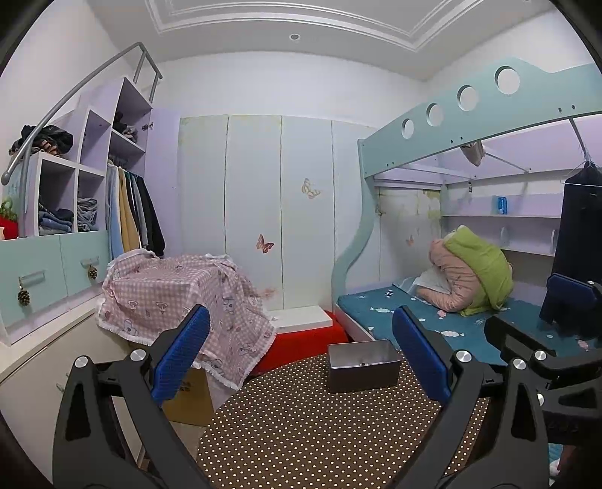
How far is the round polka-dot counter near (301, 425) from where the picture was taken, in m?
0.301 m
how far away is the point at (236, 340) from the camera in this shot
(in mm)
1177 mm
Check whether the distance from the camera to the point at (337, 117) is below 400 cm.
Yes
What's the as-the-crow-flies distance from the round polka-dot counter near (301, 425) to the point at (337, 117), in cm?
192.0 cm
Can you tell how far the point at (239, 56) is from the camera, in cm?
142.8 cm
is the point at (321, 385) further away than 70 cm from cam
No
